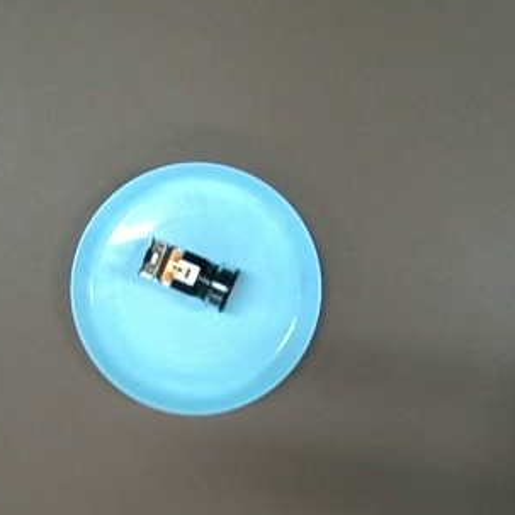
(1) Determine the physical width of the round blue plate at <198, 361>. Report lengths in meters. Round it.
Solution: 0.19 meters.
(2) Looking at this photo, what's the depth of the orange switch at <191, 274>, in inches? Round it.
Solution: 19 inches.
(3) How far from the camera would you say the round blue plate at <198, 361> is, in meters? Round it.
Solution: 0.50 meters.
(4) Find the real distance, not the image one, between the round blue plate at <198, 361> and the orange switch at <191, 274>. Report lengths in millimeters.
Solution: 71 millimeters.
